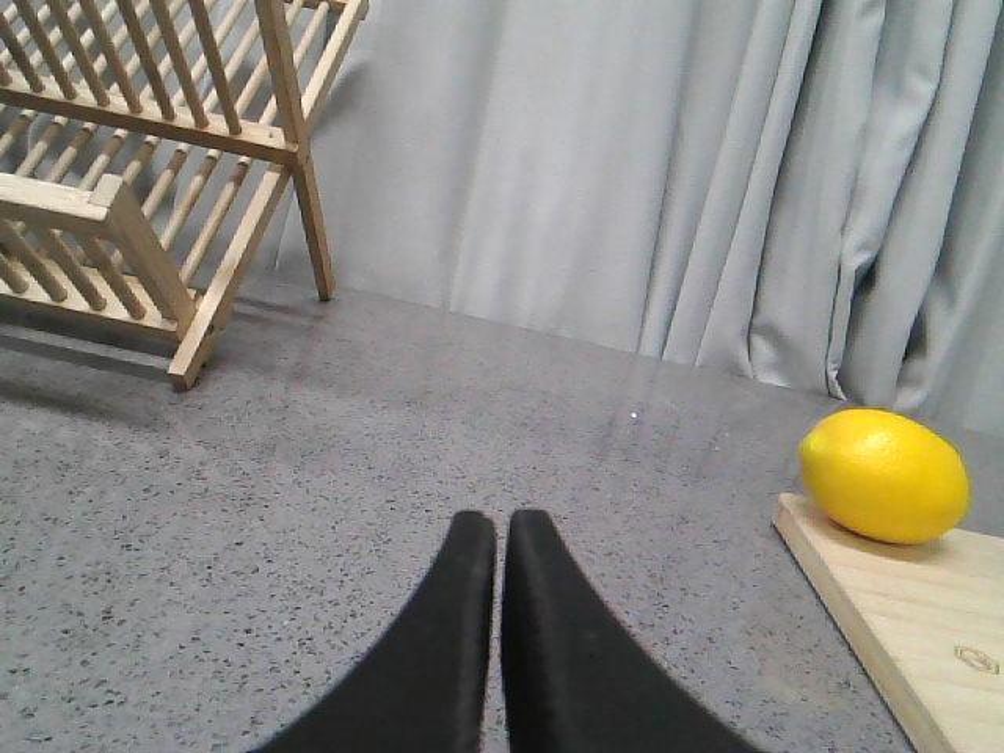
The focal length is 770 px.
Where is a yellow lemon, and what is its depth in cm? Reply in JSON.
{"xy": [883, 477], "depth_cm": 37.4}
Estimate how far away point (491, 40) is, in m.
0.73
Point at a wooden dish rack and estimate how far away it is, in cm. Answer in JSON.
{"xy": [141, 148], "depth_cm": 54.6}
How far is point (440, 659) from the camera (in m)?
0.07
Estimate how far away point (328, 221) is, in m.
0.76
